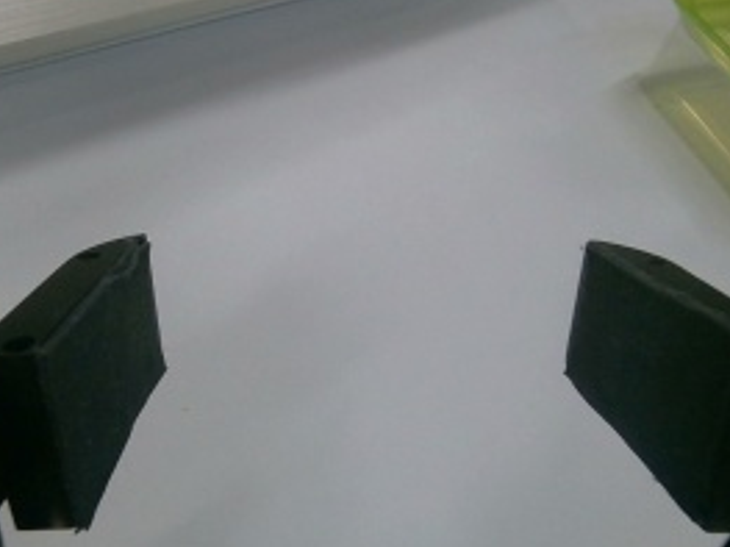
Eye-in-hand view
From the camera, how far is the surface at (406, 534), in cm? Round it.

19

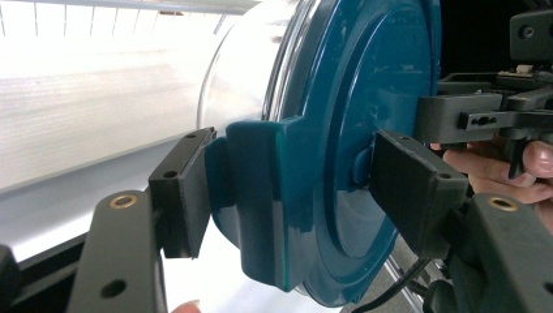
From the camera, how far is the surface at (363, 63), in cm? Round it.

10

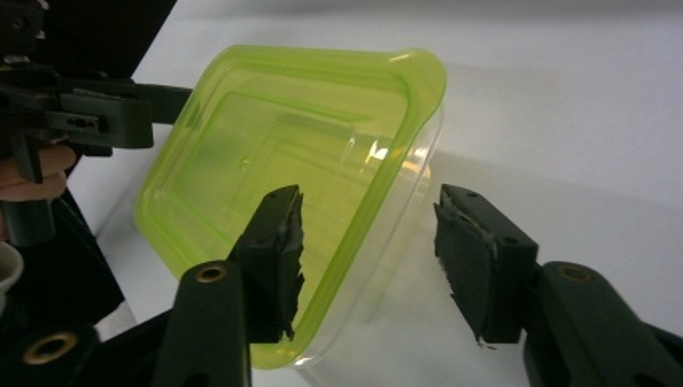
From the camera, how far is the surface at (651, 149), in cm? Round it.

11

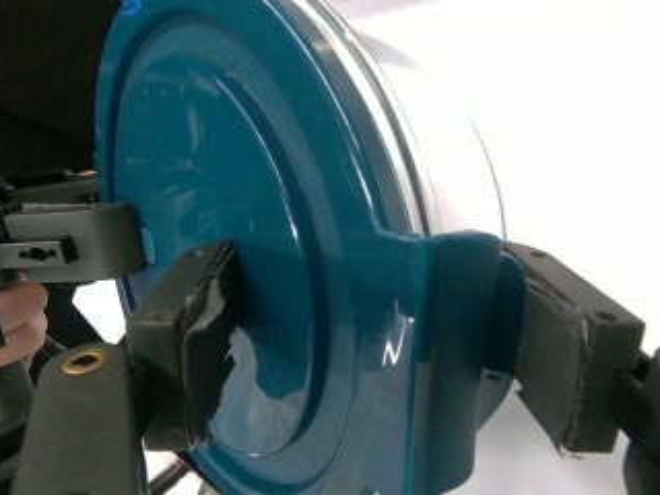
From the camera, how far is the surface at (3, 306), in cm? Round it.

19

